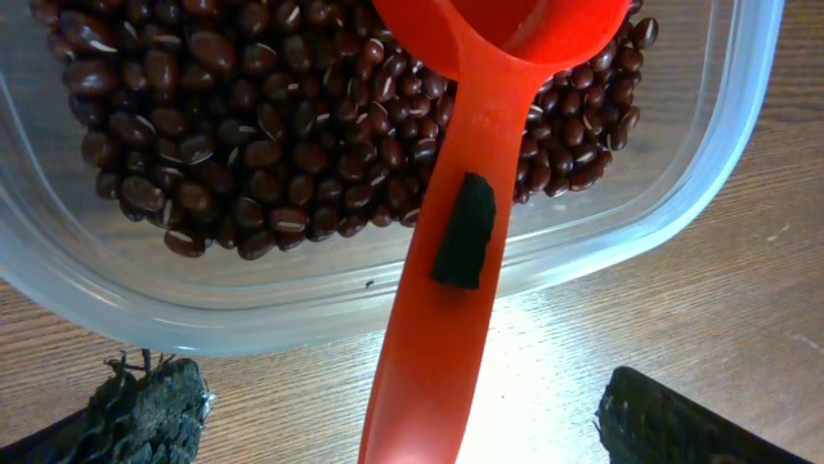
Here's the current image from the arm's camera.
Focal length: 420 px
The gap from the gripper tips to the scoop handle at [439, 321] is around 1.3 inches.
